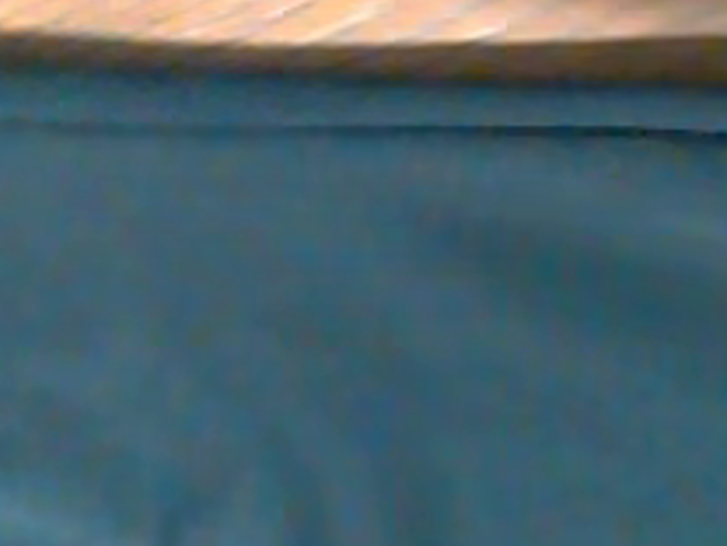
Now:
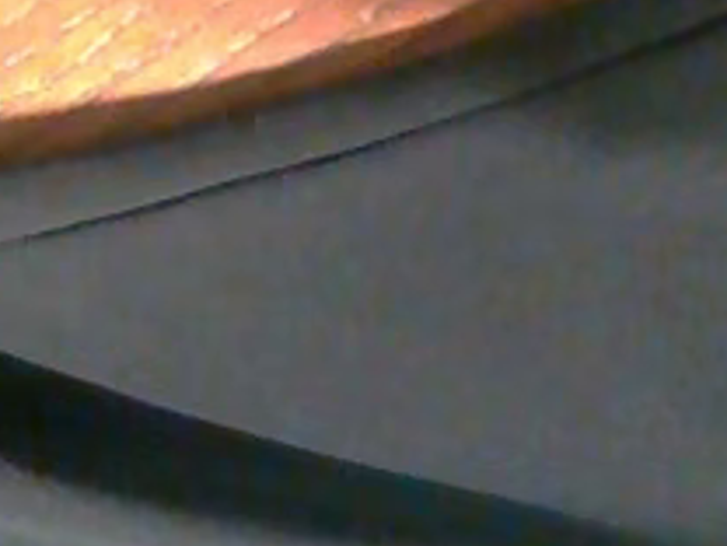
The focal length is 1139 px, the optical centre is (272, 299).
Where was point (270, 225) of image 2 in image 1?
[346, 333]
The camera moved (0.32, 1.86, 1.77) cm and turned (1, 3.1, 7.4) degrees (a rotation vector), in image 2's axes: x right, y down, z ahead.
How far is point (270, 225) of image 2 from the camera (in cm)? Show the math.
Same point in image 1: (346, 333)
Lens distortion: small
Corrected for the turn = (346, 333) rotated by (-1, -3.1, -7.4) degrees = (290, 347)
Disparity in y = 347 - 225 = 122 px
Pixels from centre = 347 - 299 = 48 px
Depth = (focal length * move down - pixels from centre * move ahead) / disparity = (1139 * 1.86 - 48 * 1.77) / 122 = (2118.54 - 84.96) / 122 = 2033.58 / 122 = 16.7 cm
